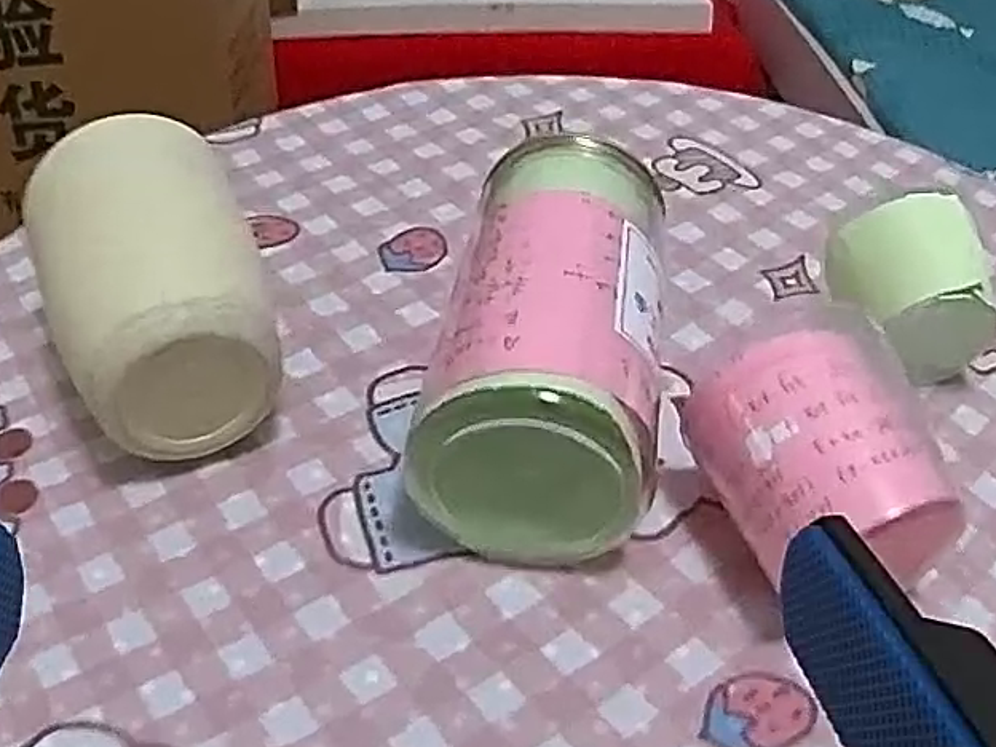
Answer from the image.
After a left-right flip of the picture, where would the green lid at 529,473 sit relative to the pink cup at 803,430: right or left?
right

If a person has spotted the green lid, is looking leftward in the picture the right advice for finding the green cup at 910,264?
no

